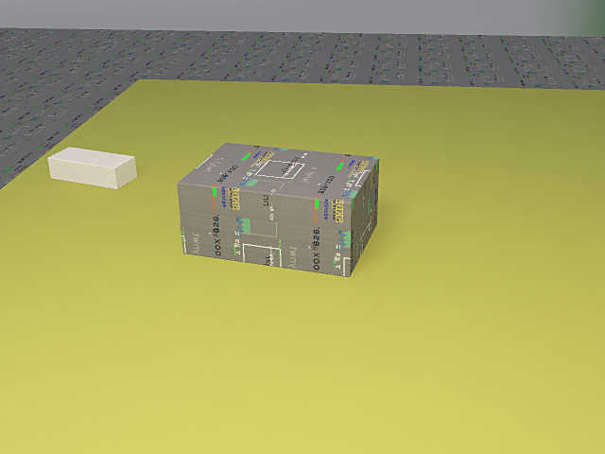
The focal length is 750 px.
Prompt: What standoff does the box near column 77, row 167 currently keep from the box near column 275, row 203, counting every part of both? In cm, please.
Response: 16.7

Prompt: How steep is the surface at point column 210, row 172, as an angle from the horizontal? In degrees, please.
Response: 0

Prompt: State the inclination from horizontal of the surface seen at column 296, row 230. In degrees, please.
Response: 90

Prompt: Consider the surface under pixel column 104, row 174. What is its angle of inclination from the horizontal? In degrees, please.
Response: 90

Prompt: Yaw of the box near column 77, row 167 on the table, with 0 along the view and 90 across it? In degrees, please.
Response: 67

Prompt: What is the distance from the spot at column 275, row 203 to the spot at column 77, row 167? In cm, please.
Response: 37.5

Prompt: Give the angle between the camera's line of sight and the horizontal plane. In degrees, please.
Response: 26

